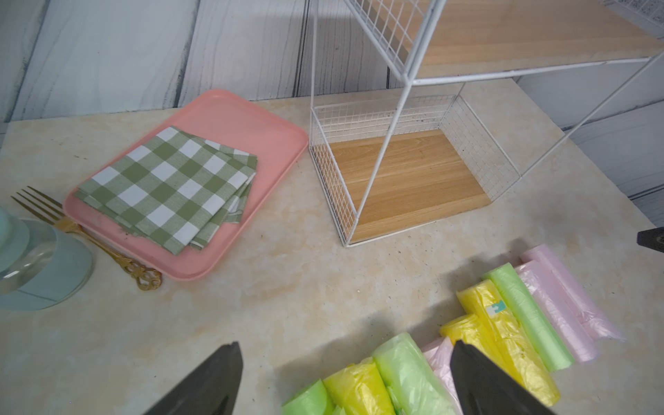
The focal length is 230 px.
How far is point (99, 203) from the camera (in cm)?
29.7
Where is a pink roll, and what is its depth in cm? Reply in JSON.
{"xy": [596, 323], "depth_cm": 32.3}
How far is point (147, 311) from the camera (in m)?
0.269
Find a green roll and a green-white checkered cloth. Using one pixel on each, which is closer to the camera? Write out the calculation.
Green roll: at (550, 348), depth ≈ 28.5 cm
Green-white checkered cloth: at (176, 187), depth ≈ 32.8 cm
Depths: 28.5 < 32.8
Closer to the camera: green roll
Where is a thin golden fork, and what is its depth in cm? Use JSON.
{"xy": [146, 275], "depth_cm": 28.4}
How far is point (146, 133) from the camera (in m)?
0.380
